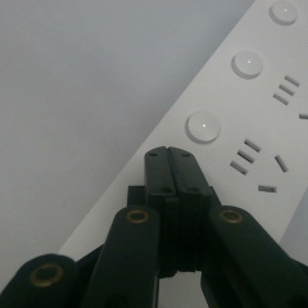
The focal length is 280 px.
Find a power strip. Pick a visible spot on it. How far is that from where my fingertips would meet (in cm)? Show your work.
Where the fingertips would meet: at (157, 169), depth ≈ 11.2 cm
Power strip: at (276, 122), depth ≈ 13.1 cm
Ahead = object depth - fingertip depth = 13.1 - 11.2 = 1.9 cm
Right of the fingertips ≈ 5.8 cm
Down from the fingertips ≈ -2.1 cm
Straight-line distance = √(ahead² + right² + down²) = √(1.9² + 5.8² + (-2.1)²) = 6.5 cm
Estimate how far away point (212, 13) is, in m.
0.190
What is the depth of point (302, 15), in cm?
15.5
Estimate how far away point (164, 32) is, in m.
0.182
